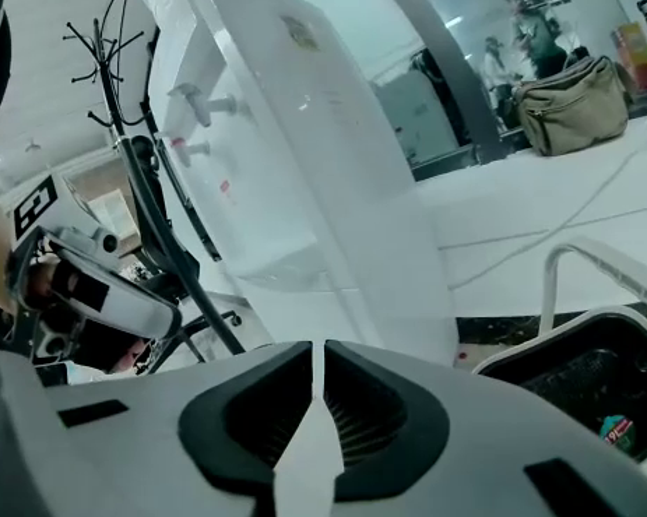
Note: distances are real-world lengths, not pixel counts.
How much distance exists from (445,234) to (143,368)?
6.052 ft

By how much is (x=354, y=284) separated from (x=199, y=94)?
0.918ft

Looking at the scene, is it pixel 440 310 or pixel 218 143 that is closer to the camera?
pixel 218 143

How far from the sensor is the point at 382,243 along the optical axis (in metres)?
0.250

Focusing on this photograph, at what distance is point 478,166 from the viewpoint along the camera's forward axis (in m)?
0.473

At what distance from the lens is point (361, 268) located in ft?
0.696

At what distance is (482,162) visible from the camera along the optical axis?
1.521ft

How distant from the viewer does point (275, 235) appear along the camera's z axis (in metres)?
0.289

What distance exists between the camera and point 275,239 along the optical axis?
29.5 centimetres

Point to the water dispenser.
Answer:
(288, 136)

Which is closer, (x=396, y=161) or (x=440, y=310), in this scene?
(x=396, y=161)

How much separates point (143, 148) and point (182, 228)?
59.90 inches

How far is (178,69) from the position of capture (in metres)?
0.179

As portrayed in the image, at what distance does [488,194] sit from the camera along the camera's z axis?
32.5 cm

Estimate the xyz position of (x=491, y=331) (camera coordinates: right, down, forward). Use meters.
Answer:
(0.399, 0.184, 0.422)

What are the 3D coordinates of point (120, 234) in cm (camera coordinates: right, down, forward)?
(-298.1, -28.2, 232.6)

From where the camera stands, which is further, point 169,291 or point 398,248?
point 169,291

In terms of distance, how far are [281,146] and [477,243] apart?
0.411m
